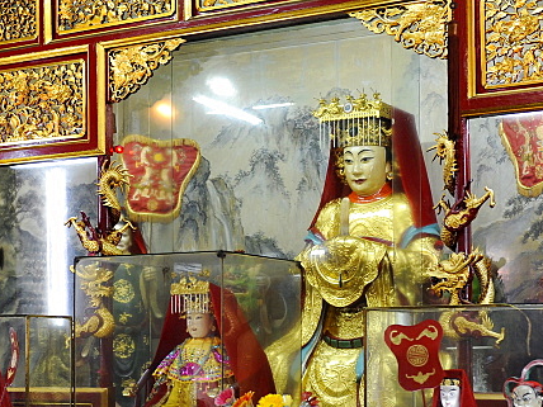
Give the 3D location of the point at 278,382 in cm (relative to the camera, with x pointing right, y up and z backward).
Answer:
(3, -68, -384)

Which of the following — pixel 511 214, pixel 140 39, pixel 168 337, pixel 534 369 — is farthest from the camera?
pixel 140 39

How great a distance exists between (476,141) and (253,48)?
4.36ft

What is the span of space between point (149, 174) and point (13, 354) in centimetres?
151

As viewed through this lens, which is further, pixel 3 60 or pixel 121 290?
pixel 3 60

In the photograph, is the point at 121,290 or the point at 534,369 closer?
the point at 534,369

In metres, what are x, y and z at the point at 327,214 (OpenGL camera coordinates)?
(0.28, -0.06, -5.04)

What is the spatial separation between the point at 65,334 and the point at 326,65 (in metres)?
1.85

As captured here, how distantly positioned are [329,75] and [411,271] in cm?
109

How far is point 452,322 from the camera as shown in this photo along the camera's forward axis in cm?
330

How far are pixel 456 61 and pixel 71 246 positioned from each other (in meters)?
2.37

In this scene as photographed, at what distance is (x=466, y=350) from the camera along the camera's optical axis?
327 centimetres

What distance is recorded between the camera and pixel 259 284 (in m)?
3.87

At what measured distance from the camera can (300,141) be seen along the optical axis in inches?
205

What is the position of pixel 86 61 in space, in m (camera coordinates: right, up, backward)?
(-1.02, 0.78, -5.76)

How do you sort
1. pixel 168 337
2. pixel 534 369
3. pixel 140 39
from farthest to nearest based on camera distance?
pixel 140 39
pixel 168 337
pixel 534 369

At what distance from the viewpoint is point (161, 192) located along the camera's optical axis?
18.1ft

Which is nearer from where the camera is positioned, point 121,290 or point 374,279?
point 121,290

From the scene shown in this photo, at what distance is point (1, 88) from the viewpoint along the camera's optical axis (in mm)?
6017

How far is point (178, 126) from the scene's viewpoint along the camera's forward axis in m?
5.54

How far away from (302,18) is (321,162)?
0.73m

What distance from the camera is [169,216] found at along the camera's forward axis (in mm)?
5498

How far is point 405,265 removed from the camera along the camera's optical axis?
4817 mm
